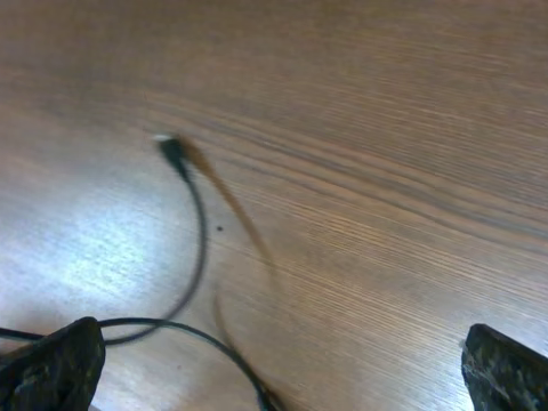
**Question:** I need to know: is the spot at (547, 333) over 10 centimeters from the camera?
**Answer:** yes

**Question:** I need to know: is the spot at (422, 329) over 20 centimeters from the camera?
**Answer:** yes

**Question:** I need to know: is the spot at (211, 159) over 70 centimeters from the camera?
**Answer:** no

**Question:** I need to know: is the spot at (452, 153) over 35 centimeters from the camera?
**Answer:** no

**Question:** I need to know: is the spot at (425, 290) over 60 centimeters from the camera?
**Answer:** no

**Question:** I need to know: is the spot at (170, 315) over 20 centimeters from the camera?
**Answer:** yes

